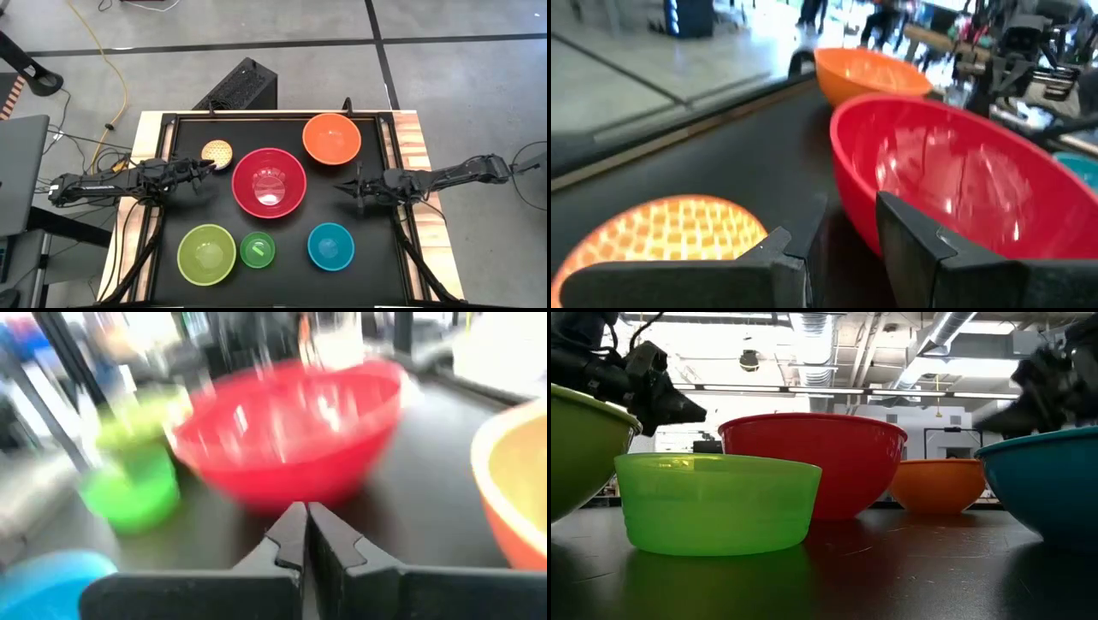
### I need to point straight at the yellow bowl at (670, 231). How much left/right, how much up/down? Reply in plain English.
Before approaching the yellow bowl at (670, 231), the arm must first move 13 cm left and 7 cm down.

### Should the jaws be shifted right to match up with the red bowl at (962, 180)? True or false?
true

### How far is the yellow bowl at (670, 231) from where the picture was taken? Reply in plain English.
The distance between the lens and the yellow bowl at (670, 231) is 21 cm.

